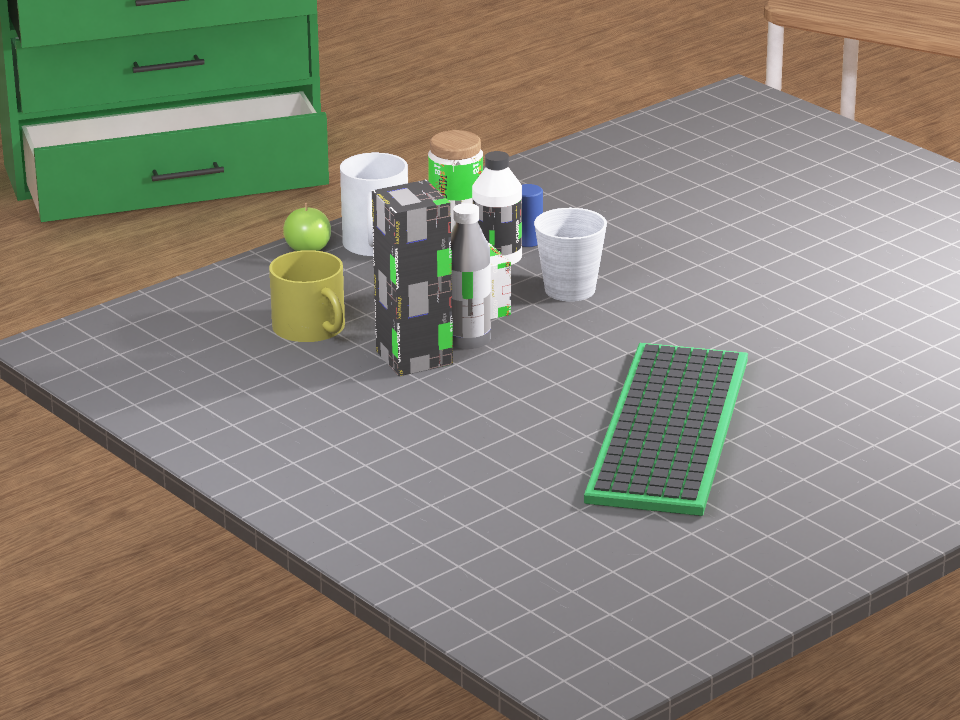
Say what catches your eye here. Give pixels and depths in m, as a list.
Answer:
- keyboard (667,430): 3.178 m
- bottle (470,280): 3.346 m

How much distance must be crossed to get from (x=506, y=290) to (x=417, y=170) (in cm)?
206.3

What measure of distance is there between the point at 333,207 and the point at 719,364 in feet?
6.94

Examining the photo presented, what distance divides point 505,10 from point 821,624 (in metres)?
3.52

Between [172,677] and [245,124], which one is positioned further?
[245,124]

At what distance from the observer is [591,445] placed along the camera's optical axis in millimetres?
3184

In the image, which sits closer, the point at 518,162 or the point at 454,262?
the point at 454,262

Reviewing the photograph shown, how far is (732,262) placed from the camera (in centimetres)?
358.9

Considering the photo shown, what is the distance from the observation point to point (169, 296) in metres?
3.52

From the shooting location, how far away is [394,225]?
3238 millimetres

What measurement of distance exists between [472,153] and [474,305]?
0.32 meters

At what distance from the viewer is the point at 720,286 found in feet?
11.58

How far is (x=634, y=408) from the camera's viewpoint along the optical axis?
10.575 feet

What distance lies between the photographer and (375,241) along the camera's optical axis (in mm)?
3308

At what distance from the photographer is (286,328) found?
3.41 meters

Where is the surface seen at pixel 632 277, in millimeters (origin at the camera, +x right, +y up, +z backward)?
(191, 103, -3554)

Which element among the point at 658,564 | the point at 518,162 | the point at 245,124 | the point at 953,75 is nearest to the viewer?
the point at 658,564

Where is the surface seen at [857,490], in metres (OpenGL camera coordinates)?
(0.411, -0.142, -3.092)
